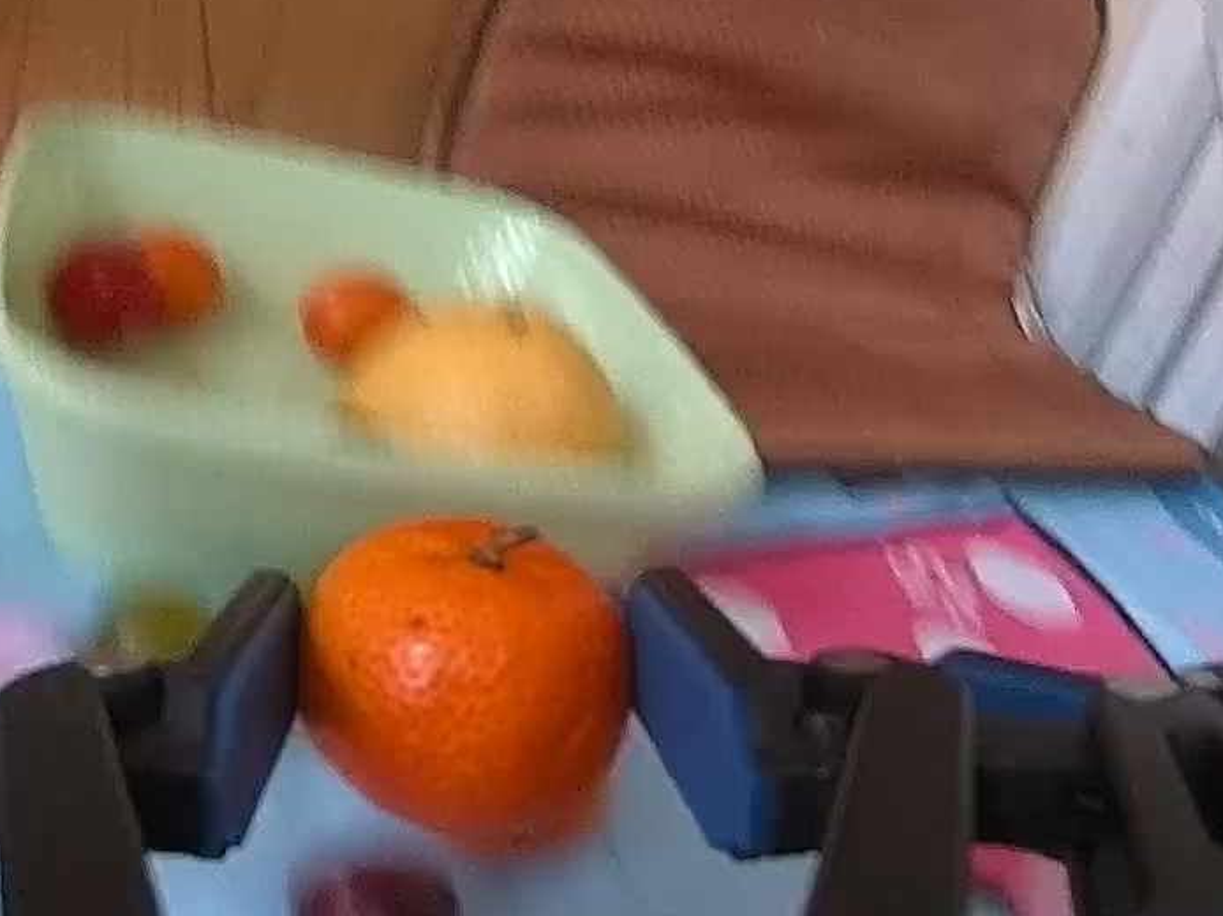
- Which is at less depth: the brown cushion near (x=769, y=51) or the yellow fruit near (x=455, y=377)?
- the yellow fruit
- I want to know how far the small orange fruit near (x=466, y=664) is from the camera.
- about 5.5 inches
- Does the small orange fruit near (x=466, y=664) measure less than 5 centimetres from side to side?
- yes
